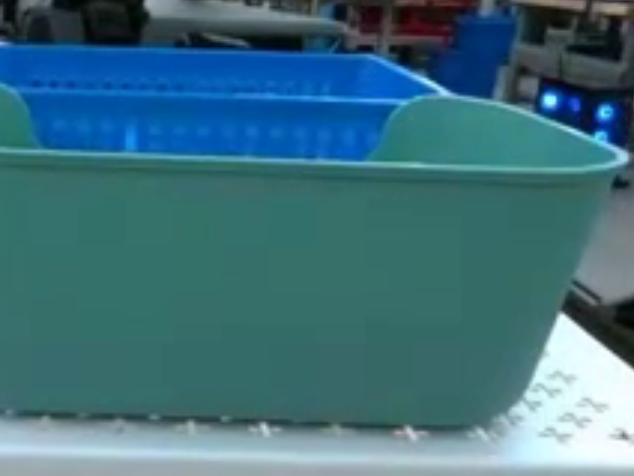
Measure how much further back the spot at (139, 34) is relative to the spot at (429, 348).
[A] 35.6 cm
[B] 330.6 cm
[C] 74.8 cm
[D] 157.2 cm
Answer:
[A] 35.6 cm
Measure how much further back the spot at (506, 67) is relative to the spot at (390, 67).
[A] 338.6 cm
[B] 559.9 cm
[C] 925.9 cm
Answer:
[B] 559.9 cm
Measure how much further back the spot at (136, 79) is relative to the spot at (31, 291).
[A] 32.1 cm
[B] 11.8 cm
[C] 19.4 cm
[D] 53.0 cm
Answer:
[C] 19.4 cm
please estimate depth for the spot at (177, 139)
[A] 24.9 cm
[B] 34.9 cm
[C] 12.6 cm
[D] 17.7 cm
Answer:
[B] 34.9 cm
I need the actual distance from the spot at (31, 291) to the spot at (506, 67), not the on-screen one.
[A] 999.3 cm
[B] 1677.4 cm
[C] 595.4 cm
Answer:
[C] 595.4 cm
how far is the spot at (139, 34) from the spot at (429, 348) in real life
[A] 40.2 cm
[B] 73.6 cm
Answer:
[A] 40.2 cm
